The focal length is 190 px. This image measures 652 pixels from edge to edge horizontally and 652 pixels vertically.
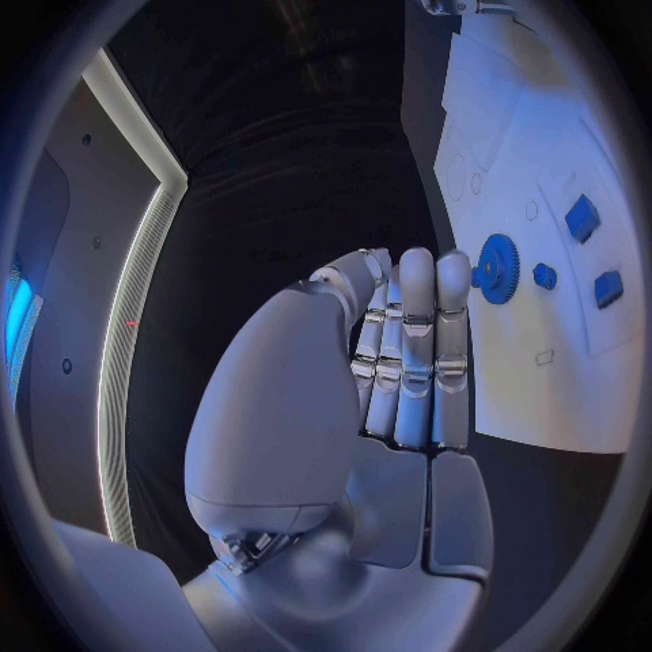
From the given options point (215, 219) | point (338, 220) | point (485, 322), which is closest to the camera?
point (485, 322)

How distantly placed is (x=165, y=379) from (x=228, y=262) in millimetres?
727

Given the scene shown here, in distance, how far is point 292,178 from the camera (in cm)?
85.6

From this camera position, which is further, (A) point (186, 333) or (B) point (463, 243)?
(A) point (186, 333)

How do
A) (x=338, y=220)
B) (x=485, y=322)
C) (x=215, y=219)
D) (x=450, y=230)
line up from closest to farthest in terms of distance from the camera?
1. (x=485, y=322)
2. (x=450, y=230)
3. (x=338, y=220)
4. (x=215, y=219)

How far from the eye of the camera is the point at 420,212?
2.164ft

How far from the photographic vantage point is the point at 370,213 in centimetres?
71.5

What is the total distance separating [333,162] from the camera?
0.803 m

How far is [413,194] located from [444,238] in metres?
0.540

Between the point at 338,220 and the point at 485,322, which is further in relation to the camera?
the point at 338,220

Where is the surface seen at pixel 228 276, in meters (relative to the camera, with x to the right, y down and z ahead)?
(-0.518, -0.207, 0.861)

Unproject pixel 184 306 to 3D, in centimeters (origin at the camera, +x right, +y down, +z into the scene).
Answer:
(-88.8, -9.8, 92.3)

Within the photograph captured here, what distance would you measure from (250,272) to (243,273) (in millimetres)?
43

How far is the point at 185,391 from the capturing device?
81.9 cm

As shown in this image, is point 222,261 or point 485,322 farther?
point 222,261

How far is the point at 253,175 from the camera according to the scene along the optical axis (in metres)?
0.953

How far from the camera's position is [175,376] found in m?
0.853

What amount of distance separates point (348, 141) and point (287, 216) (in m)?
0.479

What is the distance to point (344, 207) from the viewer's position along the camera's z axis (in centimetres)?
75.1

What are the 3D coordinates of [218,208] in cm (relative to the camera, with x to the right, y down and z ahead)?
(-73.8, -63.0, 100.3)

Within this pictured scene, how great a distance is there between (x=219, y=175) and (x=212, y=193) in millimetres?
138

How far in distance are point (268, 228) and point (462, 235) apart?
85.1 cm

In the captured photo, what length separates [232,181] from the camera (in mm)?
1010
